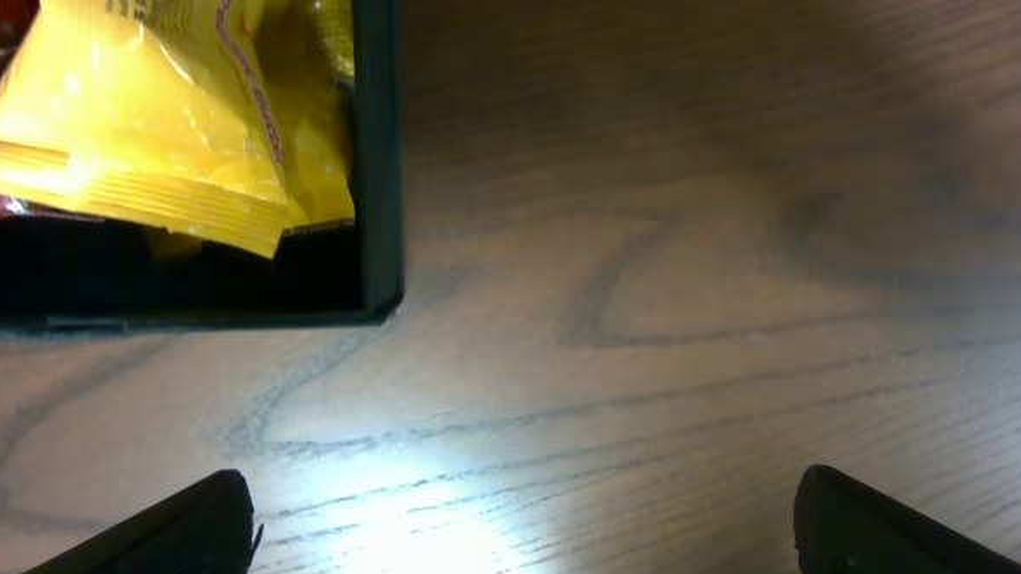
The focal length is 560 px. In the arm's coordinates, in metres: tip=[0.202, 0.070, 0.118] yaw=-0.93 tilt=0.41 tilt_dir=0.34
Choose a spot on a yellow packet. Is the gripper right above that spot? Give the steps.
Yellow packet: pixel (130, 100)
Going straight down, the gripper lands at: (473, 380)
Error right in the picture ≈ -0.075 m
Error up in the picture ≈ 0.076 m
Picture right, in the arm's axes = (cos(yaw), sin(yaw)) = (cos(-0.93), sin(-0.93)) = (0.598, -0.802)
Picture up, in the arm's axes = (-sin(yaw), cos(yaw)) = (0.802, 0.598)
Move = error right · picture right + error up · picture up = -0.075 · (0.598, -0.802) + 0.076 · (0.802, 0.598) = (0.016, 0.106) m
Goal = tip + move = (0.202, 0.070) + (0.016, 0.106) = (0.218, 0.176) m
Length of the move = √(0.016² + 0.106²) = 0.107 m
Lined up (within 0.02 m)? 0.107 ≥ 0.02, so no
